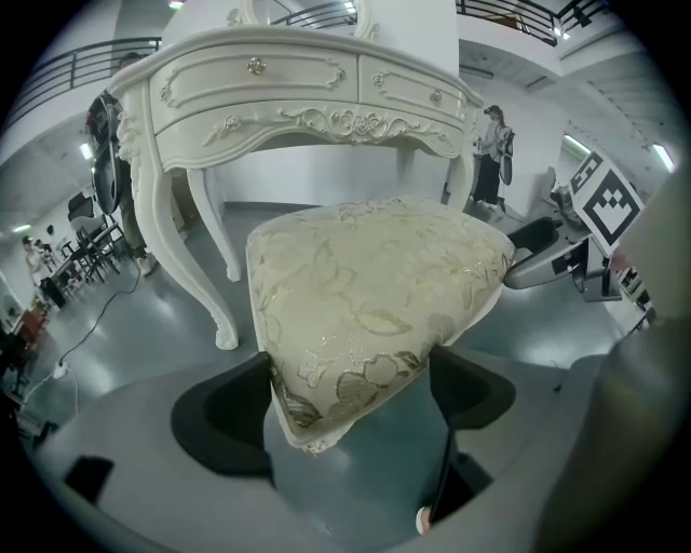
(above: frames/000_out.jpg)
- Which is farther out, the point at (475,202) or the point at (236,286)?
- the point at (475,202)
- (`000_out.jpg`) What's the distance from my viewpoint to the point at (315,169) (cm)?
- 111.5 cm
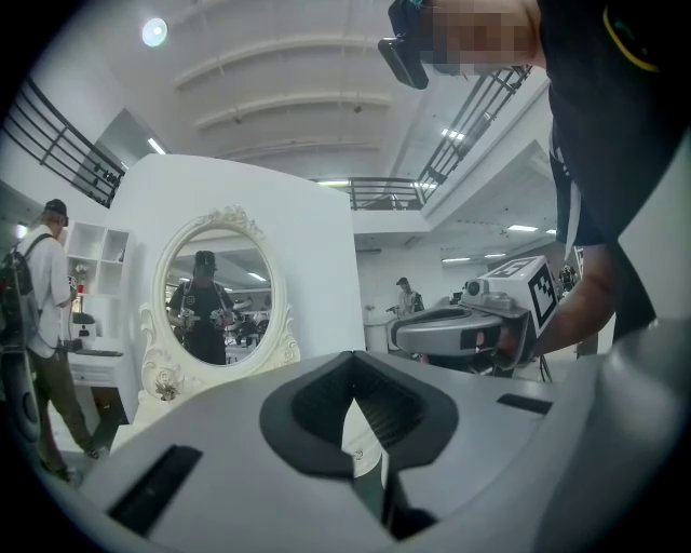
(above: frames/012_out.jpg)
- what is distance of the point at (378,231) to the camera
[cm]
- 270.8 cm
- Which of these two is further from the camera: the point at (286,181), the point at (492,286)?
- the point at (286,181)
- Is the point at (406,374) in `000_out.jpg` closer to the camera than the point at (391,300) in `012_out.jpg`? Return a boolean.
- true
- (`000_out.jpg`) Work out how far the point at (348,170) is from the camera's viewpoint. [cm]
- 104.8 cm
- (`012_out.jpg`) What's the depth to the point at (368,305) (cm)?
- 365.0 cm
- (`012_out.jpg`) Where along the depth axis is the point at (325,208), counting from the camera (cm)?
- 120.9 cm
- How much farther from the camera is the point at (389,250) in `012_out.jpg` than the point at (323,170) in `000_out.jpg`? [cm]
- 292.1 cm
